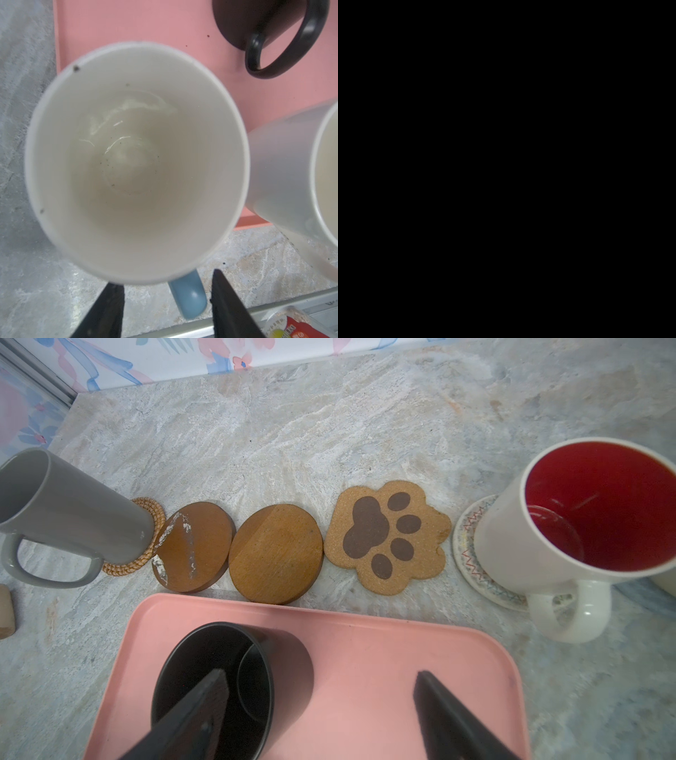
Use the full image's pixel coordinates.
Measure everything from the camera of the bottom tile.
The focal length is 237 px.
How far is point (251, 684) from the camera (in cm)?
22.1
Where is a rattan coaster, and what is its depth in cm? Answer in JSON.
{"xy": [160, 517], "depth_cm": 32.1}
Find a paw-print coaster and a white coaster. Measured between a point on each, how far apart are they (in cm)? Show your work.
Paw-print coaster: pixel (388, 537), depth ≈ 24.1 cm
White coaster: pixel (467, 546), depth ≈ 22.2 cm
Gap in the image plane ≈ 7.0 cm
Depth gap = 24.1 - 22.2 = 1.9 cm
Straight-line distance = √(gap in the image plane² + depth gap²) = √(7.0² + 1.9²) = 7.3 cm
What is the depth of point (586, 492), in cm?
17.7
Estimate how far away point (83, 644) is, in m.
0.289
